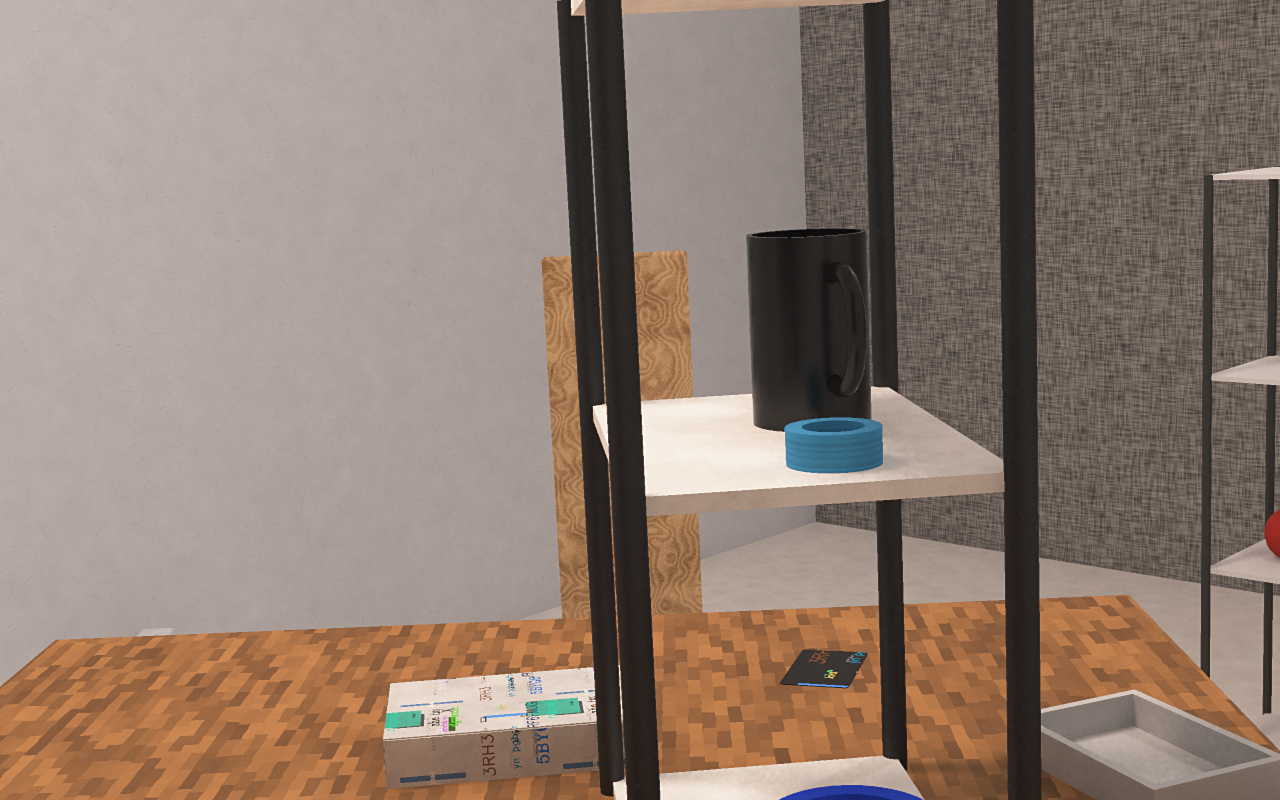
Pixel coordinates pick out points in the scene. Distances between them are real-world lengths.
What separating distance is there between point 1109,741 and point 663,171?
3811 mm

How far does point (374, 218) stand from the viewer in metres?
4.10

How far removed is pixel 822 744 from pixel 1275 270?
4.172 feet

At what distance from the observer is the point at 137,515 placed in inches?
145.66

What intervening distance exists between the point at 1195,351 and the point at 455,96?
2.07 metres

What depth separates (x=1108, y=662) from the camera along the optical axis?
1.31 metres

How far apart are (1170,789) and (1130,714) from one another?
0.16 m

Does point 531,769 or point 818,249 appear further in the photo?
point 531,769

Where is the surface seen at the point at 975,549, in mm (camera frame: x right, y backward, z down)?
(1011, -5049, 450)

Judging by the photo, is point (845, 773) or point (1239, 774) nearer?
point (1239, 774)

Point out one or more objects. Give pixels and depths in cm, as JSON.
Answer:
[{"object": "tray", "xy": [1152, 752], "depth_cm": 111.5}, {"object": "book", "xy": [491, 728], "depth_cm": 113.1}]

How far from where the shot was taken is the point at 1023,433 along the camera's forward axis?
793 millimetres

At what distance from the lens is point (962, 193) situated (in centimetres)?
491.6

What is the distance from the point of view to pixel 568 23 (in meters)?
1.01

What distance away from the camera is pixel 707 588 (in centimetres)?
477.1

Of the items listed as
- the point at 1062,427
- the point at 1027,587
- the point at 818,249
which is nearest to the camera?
the point at 1027,587

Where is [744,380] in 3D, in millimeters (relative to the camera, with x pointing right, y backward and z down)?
(322, -5171, -60)

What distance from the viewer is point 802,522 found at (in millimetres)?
5438
